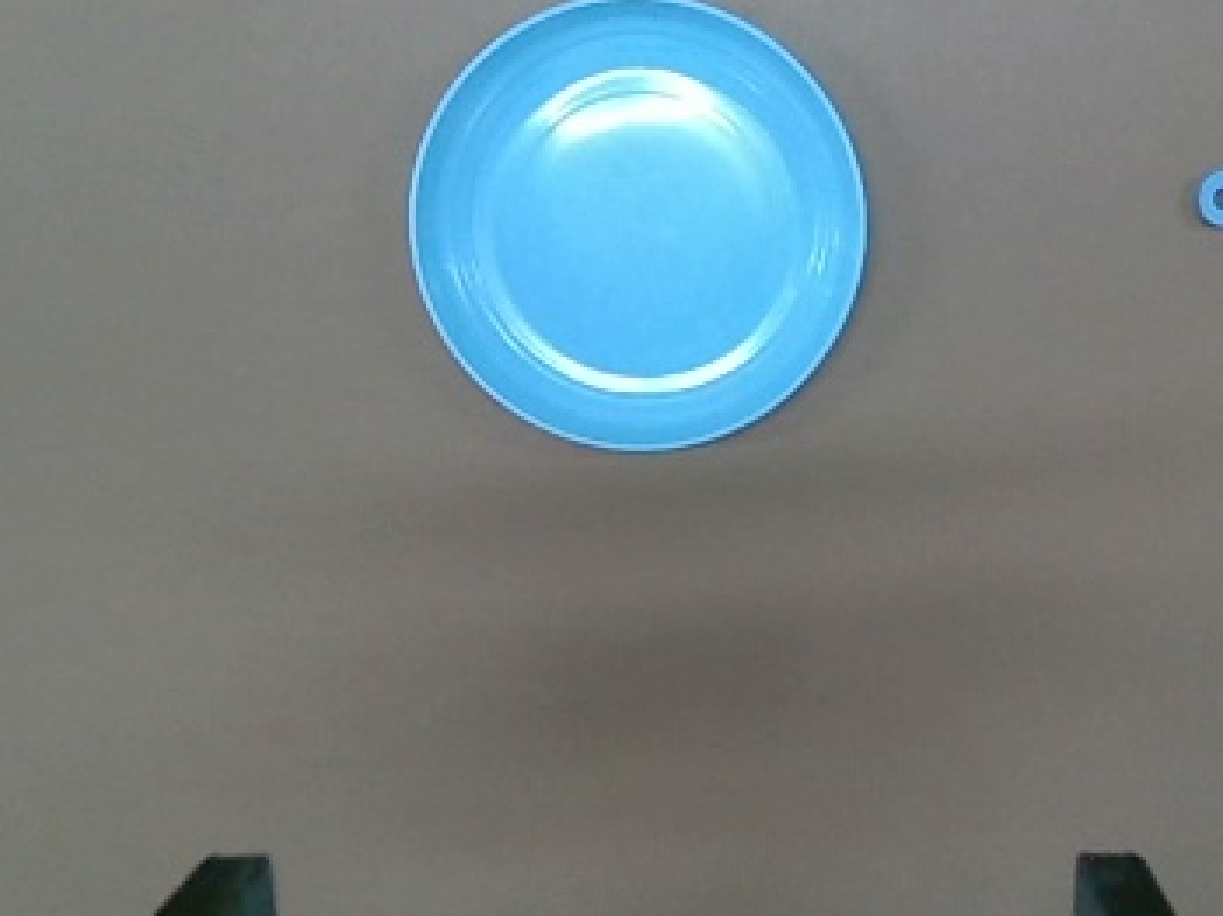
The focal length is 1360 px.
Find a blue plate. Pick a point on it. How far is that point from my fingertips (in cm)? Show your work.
Where the fingertips would meet: at (680, 884), depth ~ 16.4 cm
Blue plate: at (634, 173), depth ~ 60.2 cm
Ahead = object depth - fingertip depth = 60.2 - 16.4 = 43.8 cm
Right of the fingertips ~ -4.8 cm
Down from the fingertips ~ -15.0 cm
Total distance = sqrt(ahead**2 + right**2 + down**2) = sqrt(43.8**2 + (-4.8)**2 + (-15.0)**2) = 46.5 cm
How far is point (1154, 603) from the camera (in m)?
0.64
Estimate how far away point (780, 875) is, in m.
0.66
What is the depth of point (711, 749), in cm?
65.1
